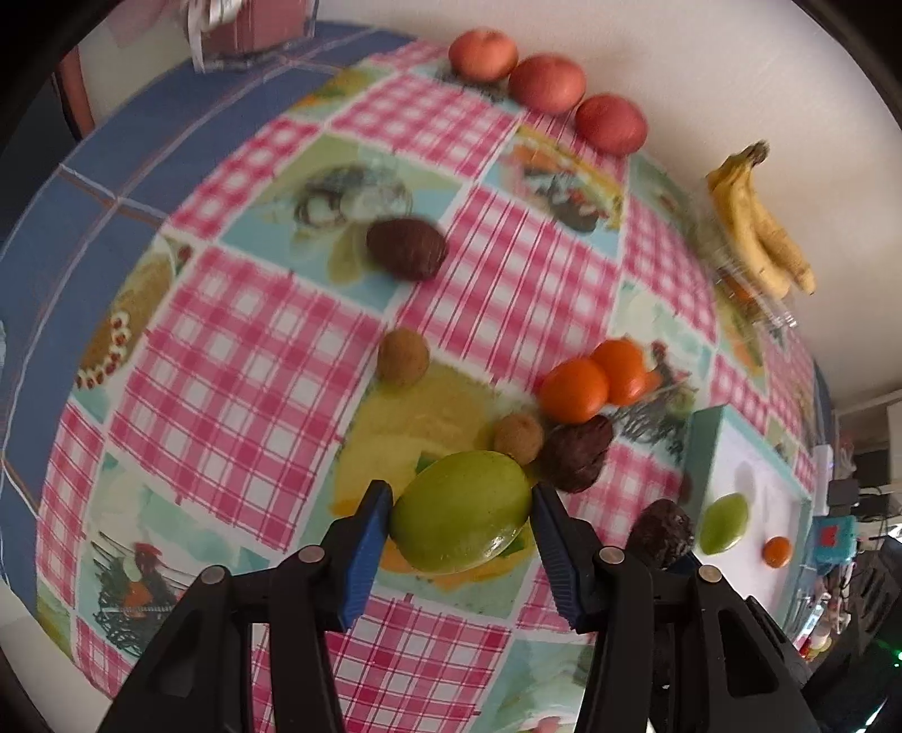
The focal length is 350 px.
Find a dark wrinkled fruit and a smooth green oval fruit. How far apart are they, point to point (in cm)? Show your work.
Dark wrinkled fruit: at (409, 248), depth ≈ 15.5 cm
Smooth green oval fruit: at (458, 515), depth ≈ 10.2 cm
Difference across the image ≈ 11.1 cm
Depth difference = 15.5 - 10.2 = 5.3 cm
Total distance = √(difference across the image² + depth difference²) = √(11.1² + 5.3²) = 12.3 cm
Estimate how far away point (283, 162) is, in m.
0.171
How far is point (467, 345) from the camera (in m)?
0.182
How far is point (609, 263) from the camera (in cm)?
22.4
